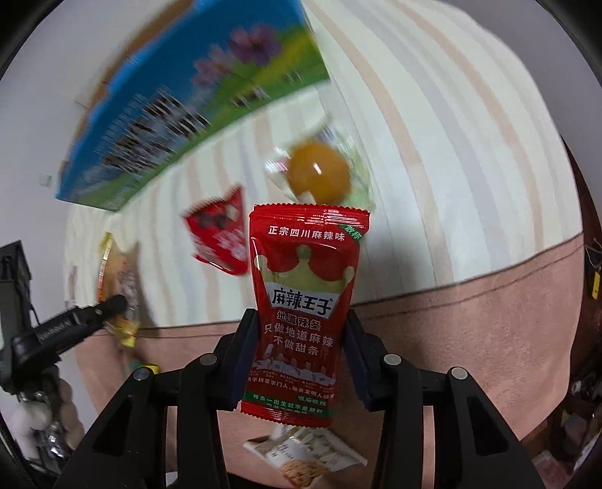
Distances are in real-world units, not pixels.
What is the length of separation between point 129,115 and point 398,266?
0.23 meters

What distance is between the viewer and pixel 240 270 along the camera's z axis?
16.7cm

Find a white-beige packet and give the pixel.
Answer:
[305,451]

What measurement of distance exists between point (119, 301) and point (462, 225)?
28.0 centimetres

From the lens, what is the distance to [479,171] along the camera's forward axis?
103 millimetres

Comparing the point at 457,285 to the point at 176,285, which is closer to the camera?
the point at 457,285

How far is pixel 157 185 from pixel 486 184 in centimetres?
29.0

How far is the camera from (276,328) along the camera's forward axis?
101mm

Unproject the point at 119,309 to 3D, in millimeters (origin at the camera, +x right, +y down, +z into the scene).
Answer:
(-173, 52, 171)

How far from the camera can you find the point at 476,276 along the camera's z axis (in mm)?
104

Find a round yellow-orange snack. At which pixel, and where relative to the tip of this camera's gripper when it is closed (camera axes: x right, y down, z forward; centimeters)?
(320,173), offset (1.1, -8.4, 0.2)

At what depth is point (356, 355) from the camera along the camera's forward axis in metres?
0.08

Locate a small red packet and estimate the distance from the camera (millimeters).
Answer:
(220,237), 171 millimeters

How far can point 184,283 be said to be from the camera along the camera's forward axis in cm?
18.9

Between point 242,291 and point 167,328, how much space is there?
0.11 metres

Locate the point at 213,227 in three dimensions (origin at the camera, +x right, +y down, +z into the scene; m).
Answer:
(-0.067, -0.021, 0.173)

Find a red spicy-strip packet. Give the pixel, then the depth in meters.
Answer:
(305, 301), 0.097 meters

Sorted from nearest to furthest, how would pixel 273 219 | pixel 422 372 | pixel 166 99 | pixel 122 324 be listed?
pixel 422 372, pixel 273 219, pixel 166 99, pixel 122 324

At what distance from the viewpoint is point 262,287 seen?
10.1 cm

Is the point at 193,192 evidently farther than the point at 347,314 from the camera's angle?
Yes

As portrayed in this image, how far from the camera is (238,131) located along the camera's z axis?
0.572 feet
